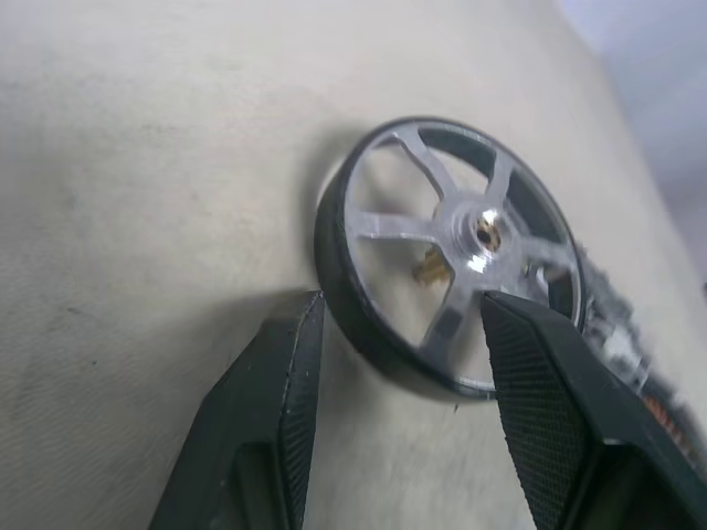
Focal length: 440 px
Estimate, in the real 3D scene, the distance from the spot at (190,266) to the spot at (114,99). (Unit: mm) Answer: 46 mm
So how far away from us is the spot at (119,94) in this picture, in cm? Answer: 10.7 cm
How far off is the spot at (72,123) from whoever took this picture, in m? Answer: 0.097 m
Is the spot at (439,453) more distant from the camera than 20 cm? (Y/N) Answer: N
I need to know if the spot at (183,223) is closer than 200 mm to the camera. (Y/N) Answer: Y
